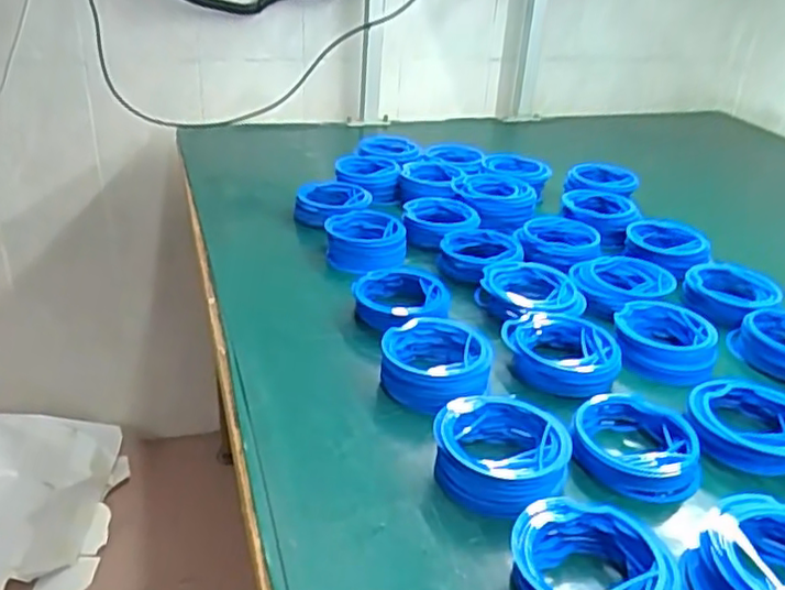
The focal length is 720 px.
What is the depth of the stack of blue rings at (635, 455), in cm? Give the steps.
Edge pixels: (573, 448), (700, 449)
Physical size ≈ 10.2 cm
Size in pixels = √((700 − 573)² + (449 − 448)²) = 127 px
Distance = focal length × physical size ÷ size in pixels = 720 × 10.2 ÷ 127 = 57.8 cm
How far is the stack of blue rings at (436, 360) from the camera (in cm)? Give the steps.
Edge pixels: (380, 366), (492, 366)
Physical size ≈ 10.2 cm
Size in pixels = 492 − 380 = 112 px
Distance = focal length × physical size ÷ size in pixels = 720 × 10.2 ÷ 112 = 65.6 cm
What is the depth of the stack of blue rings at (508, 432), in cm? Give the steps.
Edge pixels: (436, 456), (571, 456)
Physical size ≈ 10.4 cm
Size in pixels = 571 − 436 = 135 px
Distance = focal length × physical size ÷ size in pixels = 720 × 10.4 ÷ 135 = 55.5 cm
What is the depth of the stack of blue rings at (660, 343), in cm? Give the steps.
Edge pixels: (617, 339), (718, 339)
Physical size ≈ 10.2 cm
Size in pixels = 718 − 617 = 101 px
Distance = focal length × physical size ÷ size in pixels = 720 × 10.2 ÷ 101 = 72.7 cm
